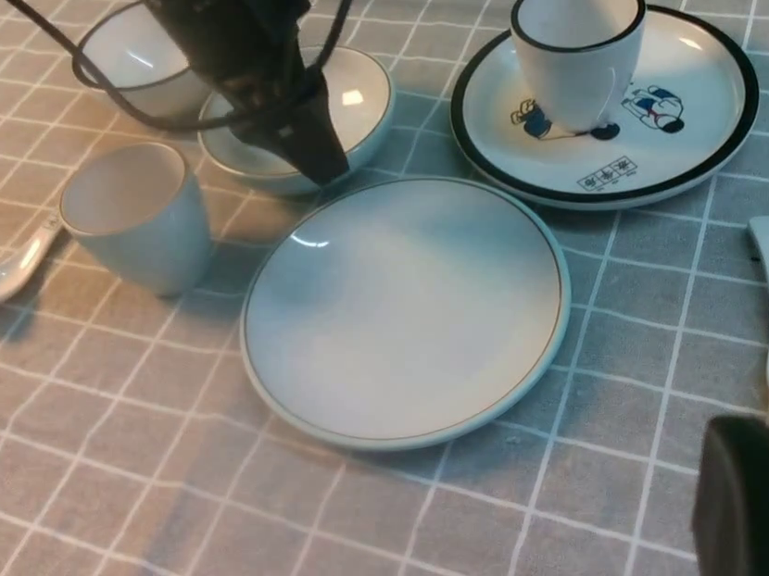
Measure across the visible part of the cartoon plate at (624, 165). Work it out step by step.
Real size ≈ 18.9 cm
Edges: (455, 139), (757, 86)
Apparent size = √((757 − 455)² + (139 − 86)²) = 307 px
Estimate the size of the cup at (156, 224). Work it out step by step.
Real size ≈ 9.1 cm
Edges: (91, 159), (204, 272)
Apparent size = √((204 − 91)² + (272 − 159)²) = 160 px
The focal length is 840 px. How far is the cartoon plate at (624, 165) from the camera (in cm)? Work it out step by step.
Depth = focal length × real size ÷ apparent size = 840 × 18.9 ÷ 307 = 51.7 cm
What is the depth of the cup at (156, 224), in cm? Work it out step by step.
Depth = focal length × real size ÷ apparent size = 840 × 9.1 ÷ 160 = 47.8 cm
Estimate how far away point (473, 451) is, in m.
0.418
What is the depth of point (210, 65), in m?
0.420
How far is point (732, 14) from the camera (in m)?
0.604
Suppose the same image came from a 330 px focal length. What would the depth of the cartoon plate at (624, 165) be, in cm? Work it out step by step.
Depth = focal length × real size ÷ apparent size = 330 × 18.9 ÷ 307 = 20.3 cm
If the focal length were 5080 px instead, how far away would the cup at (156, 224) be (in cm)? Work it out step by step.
Depth = focal length × real size ÷ apparent size = 5080 × 9.1 ÷ 160 = 288.9 cm
